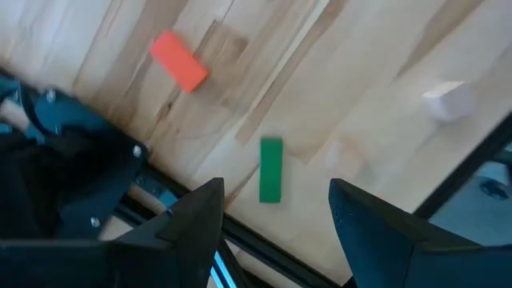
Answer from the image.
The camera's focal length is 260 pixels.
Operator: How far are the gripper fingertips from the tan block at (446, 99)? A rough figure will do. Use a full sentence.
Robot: The straight-line distance between the gripper tips and the tan block at (446, 99) is 24 centimeters.
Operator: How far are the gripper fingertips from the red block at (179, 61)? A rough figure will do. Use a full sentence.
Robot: The straight-line distance between the gripper tips and the red block at (179, 61) is 21 centimeters.
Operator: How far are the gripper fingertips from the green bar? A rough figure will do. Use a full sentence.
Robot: The straight-line distance between the gripper tips and the green bar is 19 centimeters.
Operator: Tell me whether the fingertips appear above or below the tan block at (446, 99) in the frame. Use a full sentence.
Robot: In the frame, the fingertips are below the tan block at (446, 99).
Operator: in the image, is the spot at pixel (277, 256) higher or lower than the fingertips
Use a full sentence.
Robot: In the image, the spot at pixel (277, 256) appears lower than the fingertips.
